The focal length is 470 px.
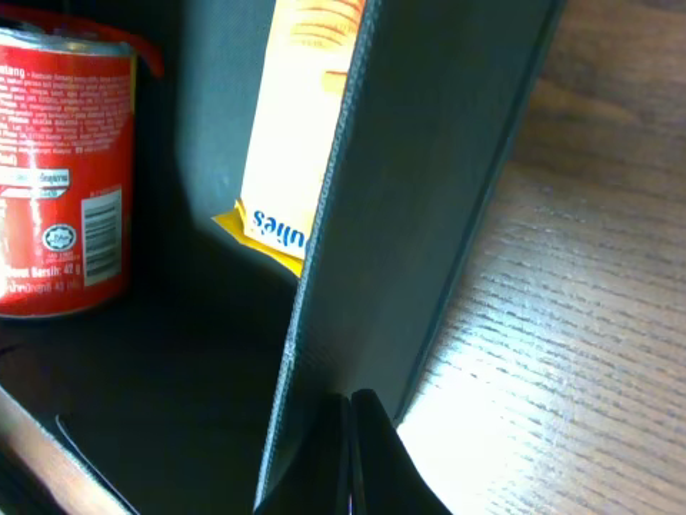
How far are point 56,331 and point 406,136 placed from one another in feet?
0.526

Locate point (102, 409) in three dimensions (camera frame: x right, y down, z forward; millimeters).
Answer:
(-75, 47, 144)

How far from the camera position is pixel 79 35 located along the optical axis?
0.151 m

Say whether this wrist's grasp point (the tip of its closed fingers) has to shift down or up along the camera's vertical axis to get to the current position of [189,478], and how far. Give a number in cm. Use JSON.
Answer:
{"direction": "down", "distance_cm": 2.5}

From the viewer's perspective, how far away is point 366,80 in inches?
2.56

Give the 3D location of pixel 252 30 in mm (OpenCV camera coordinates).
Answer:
(-29, -73, 148)

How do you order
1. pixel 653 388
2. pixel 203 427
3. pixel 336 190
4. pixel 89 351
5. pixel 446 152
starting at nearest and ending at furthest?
pixel 336 190, pixel 446 152, pixel 653 388, pixel 203 427, pixel 89 351

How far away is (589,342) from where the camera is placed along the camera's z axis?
0.410 ft

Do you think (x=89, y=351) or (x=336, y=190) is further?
(x=89, y=351)

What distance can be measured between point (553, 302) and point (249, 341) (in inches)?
4.46

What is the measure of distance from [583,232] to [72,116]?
0.158 metres

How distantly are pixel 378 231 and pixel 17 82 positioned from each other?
12.6cm

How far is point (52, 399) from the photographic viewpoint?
14.6 cm

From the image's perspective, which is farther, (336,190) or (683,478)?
(683,478)

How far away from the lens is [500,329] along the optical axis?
136mm

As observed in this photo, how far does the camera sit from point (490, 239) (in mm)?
130

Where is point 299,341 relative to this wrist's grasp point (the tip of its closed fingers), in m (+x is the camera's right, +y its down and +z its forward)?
(-0.007, -0.020, -0.015)

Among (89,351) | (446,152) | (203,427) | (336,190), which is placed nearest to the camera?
(336,190)

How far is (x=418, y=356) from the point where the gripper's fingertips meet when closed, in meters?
0.056

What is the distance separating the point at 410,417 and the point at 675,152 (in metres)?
0.111

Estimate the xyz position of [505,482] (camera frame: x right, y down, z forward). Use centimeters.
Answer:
(5.3, 7.3, 15.0)

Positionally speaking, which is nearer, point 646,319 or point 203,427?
point 646,319

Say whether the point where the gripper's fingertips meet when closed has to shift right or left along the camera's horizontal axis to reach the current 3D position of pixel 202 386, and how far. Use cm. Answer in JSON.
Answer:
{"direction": "left", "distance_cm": 4.8}

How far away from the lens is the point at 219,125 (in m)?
0.167

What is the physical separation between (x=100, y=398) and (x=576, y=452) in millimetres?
148

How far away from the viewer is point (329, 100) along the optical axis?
12.3 cm

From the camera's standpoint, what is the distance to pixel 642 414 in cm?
12.3
